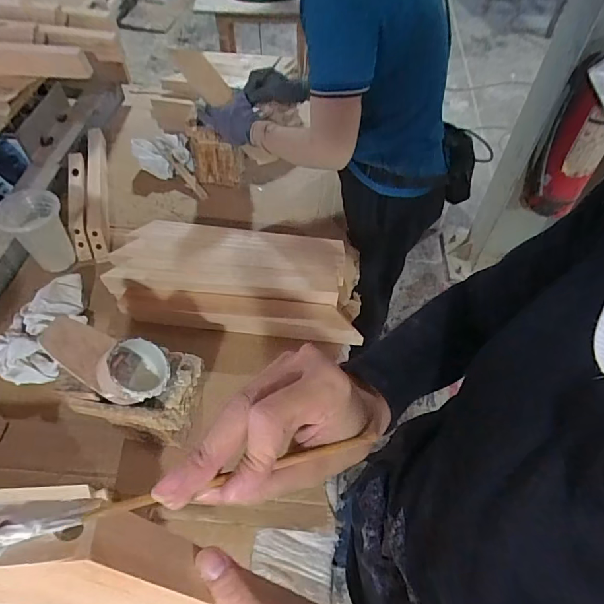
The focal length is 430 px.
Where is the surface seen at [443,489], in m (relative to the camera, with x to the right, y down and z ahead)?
(0.099, 0.131, 0.292)

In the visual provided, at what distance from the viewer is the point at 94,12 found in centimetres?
93.7

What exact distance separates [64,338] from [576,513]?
22.64 inches

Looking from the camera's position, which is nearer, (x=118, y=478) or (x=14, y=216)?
(x=118, y=478)

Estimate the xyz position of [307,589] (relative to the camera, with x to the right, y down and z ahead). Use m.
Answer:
(0.008, 0.413, 0.605)

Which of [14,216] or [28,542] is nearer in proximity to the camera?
[28,542]

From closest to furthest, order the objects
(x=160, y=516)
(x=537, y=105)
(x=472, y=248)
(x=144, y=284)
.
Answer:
(x=160, y=516), (x=144, y=284), (x=537, y=105), (x=472, y=248)

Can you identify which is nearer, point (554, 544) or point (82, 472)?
point (554, 544)

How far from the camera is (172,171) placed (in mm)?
1100

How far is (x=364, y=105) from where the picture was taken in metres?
0.770

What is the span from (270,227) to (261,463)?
843 mm

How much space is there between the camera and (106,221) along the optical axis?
991mm

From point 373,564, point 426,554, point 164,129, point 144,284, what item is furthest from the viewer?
point 164,129

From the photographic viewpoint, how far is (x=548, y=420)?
0.225m

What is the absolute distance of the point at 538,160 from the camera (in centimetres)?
140.3

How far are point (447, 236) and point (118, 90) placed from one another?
1.415 m

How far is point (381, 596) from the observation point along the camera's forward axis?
40.8cm

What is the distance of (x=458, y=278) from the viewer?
1.803m

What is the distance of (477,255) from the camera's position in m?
1.794

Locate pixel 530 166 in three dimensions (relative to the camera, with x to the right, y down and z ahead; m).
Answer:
(0.775, -0.458, 1.443)

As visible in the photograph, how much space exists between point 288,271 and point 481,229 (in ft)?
3.950

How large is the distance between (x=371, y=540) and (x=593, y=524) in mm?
292

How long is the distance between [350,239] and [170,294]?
45.2 centimetres
